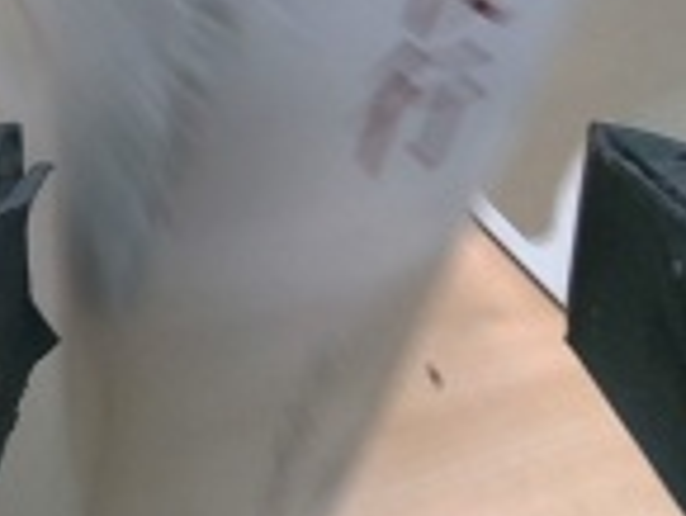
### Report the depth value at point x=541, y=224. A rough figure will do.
28 centimetres.

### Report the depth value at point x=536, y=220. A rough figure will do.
28 centimetres.

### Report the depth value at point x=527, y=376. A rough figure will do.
28 centimetres.

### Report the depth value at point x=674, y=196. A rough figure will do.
9 centimetres.

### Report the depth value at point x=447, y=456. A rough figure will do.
25 centimetres.

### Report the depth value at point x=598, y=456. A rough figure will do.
26 centimetres.

